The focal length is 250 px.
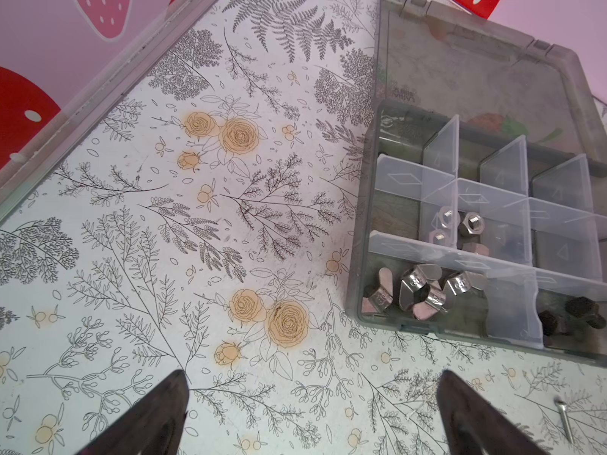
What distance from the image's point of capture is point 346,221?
0.850 feet

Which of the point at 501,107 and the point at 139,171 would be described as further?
the point at 501,107

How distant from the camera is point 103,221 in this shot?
23.3 centimetres

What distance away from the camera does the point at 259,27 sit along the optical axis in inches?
12.18

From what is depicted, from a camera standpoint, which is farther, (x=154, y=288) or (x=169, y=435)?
(x=154, y=288)

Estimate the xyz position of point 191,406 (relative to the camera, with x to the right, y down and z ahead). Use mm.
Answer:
(-88, 133, 203)

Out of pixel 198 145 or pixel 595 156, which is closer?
pixel 198 145

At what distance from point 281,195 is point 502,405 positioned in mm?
285

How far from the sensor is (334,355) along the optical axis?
0.22m

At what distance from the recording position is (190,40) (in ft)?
0.96

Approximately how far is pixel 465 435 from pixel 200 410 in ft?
0.65

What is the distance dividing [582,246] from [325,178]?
0.26 meters

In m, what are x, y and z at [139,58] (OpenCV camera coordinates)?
(-0.170, -0.164, 0.280)

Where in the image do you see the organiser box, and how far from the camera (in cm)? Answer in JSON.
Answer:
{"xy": [394, 209], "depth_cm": 26.8}

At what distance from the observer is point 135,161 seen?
0.25 meters

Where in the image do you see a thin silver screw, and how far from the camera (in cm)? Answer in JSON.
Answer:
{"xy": [565, 417], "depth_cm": 23.1}

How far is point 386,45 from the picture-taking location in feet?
1.05

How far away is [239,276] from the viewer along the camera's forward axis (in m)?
0.23

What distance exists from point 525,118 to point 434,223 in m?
0.23
